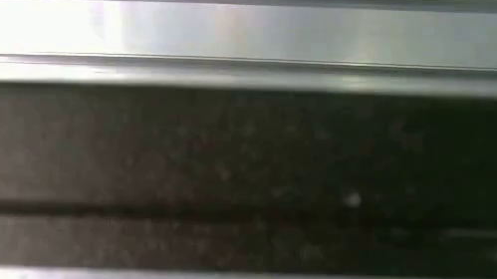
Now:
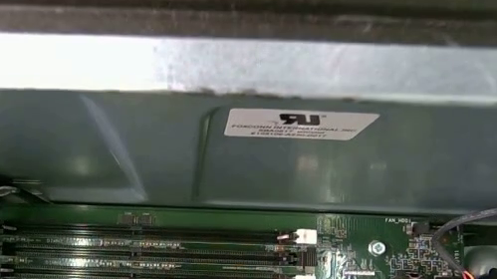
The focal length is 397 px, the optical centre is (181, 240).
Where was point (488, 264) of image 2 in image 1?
out of view
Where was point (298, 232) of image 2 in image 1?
out of view
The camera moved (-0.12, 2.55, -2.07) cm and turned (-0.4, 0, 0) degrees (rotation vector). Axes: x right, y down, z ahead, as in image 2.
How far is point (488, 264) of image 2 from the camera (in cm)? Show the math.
Match in image 1: out of view, so can't triangulate
Depth: about 20.6 cm
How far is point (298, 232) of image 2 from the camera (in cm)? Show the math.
Match in image 1: out of view, so can't triangulate
Depth: about 17.8 cm
